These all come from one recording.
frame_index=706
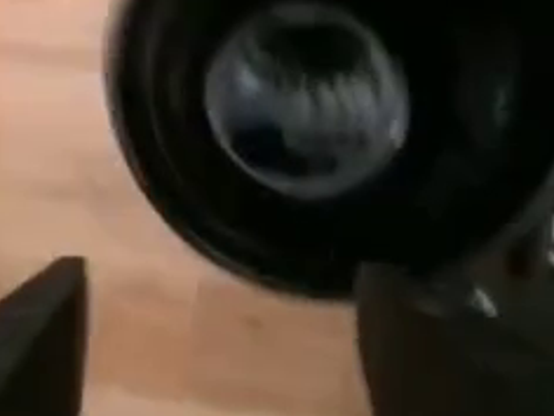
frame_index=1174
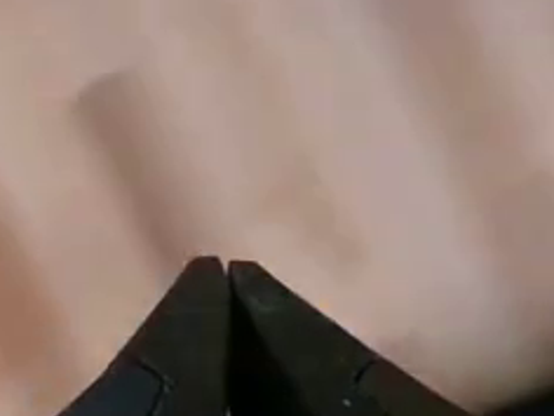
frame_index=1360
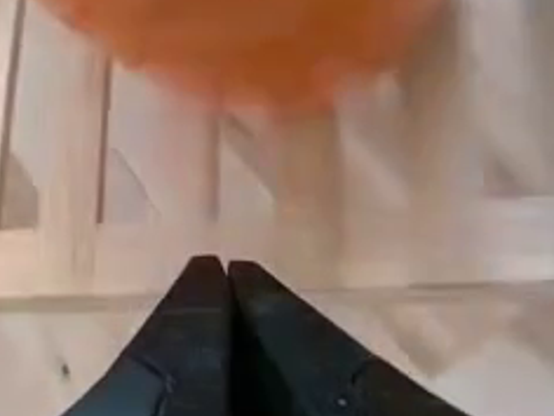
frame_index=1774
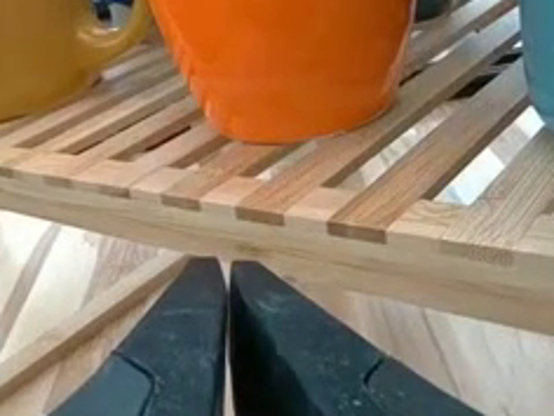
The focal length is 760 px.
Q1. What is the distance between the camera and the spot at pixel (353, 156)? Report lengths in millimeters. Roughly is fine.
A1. Roughly 215 millimetres.

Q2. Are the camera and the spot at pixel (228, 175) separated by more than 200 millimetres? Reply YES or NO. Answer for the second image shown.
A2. YES

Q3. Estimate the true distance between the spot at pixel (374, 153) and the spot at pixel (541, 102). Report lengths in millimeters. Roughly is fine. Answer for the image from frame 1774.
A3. Estimated: 45 millimetres.

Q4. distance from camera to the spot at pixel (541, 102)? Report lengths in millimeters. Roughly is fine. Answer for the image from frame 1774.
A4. Maybe 195 millimetres.

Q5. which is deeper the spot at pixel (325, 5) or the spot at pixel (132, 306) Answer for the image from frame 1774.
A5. I'd go with the spot at pixel (132, 306).

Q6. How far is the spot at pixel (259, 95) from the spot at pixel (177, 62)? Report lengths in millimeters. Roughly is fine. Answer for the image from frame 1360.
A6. Around 24 millimetres.

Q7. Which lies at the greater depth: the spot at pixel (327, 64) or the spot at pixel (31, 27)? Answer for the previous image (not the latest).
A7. My answer is the spot at pixel (31, 27).

